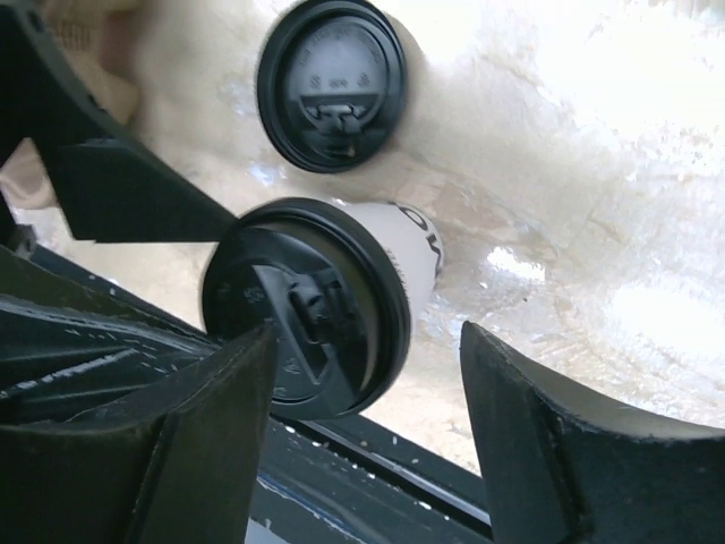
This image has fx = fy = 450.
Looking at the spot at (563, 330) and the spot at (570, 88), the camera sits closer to the spot at (570, 88).
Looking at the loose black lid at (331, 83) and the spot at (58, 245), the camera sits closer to the loose black lid at (331, 83).
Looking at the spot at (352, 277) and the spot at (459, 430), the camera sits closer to the spot at (352, 277).
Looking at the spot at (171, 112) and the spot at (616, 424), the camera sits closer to the spot at (616, 424).
